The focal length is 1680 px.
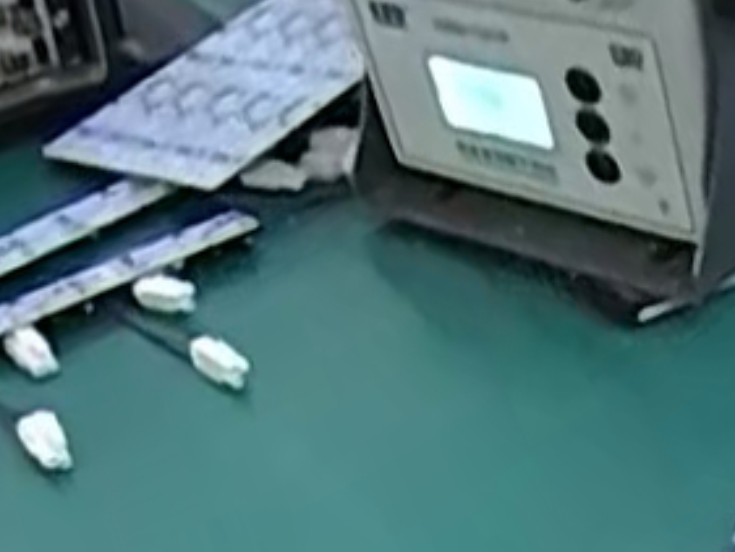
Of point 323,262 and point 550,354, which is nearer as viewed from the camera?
point 550,354

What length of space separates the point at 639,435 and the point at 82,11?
1.133 feet

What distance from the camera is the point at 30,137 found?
31.92 inches

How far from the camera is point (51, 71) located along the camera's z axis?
0.806 m

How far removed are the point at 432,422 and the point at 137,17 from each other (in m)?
0.310

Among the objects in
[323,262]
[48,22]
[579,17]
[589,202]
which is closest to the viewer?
[579,17]

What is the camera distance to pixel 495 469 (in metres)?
0.608

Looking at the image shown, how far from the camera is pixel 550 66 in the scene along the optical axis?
22.48 inches

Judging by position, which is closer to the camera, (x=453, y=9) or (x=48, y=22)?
(x=453, y=9)

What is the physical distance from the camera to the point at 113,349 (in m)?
0.608

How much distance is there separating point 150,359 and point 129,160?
15.1 centimetres

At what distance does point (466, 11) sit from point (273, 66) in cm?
19.5

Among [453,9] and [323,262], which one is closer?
[453,9]

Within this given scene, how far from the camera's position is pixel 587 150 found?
0.584m

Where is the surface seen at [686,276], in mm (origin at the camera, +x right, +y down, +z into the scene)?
(108, 0, 563)

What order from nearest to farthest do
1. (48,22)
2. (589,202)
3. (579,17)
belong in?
(579,17) → (589,202) → (48,22)

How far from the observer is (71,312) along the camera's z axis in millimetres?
626

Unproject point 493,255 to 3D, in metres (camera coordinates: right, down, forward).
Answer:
(0.047, -0.008, 0.634)

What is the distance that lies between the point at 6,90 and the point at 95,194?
0.418 ft

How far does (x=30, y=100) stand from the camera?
808 millimetres

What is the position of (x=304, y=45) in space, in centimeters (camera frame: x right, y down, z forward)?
(-2.9, -10.8, 78.9)

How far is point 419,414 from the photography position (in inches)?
23.17

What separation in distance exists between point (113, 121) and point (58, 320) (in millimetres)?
170
